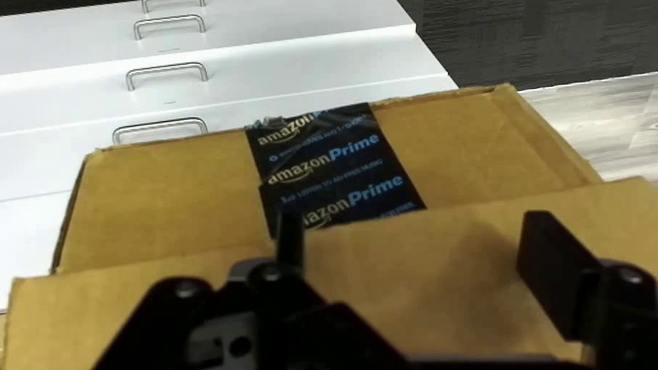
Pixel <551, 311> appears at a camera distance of 14cm.
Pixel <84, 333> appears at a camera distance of 16cm.
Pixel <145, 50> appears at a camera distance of 81cm.
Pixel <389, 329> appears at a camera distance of 16cm.
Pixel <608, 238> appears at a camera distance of 18cm.
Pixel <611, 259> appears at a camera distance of 18cm.
